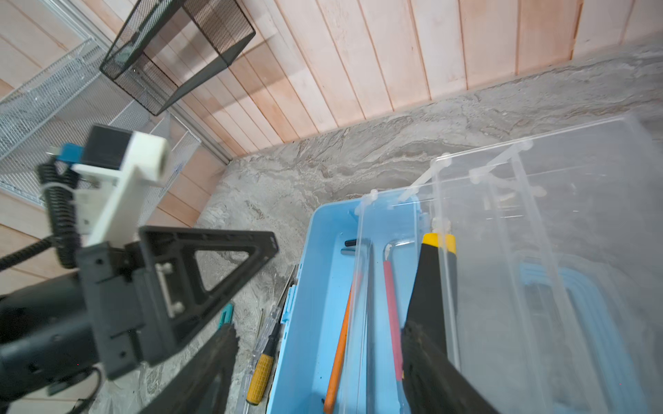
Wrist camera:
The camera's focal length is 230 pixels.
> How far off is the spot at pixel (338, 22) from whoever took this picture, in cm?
Approximately 44 cm.
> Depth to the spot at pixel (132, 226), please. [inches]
Roughly 6 in.
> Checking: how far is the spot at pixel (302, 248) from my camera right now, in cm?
Approximately 43 cm.
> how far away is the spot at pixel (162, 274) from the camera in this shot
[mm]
The camera is 126 mm from the spot at pixel (162, 274).
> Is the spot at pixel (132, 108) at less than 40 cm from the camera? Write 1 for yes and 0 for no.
0
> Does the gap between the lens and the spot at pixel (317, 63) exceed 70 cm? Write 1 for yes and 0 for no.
0
